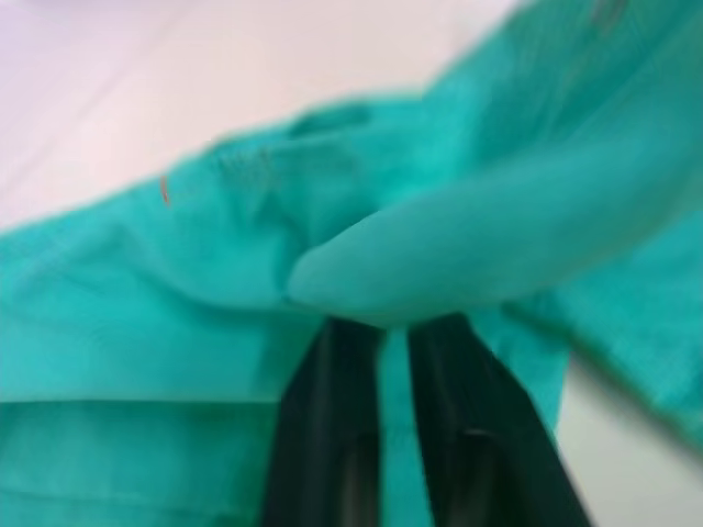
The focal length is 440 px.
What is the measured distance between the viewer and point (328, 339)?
7.5 cm

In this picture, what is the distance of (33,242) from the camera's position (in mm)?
170

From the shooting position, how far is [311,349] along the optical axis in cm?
7.4

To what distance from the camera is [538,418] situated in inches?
2.62

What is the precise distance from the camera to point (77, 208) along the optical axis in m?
0.181

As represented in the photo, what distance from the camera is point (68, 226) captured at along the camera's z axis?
0.171m

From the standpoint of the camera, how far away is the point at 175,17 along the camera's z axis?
0.322 m
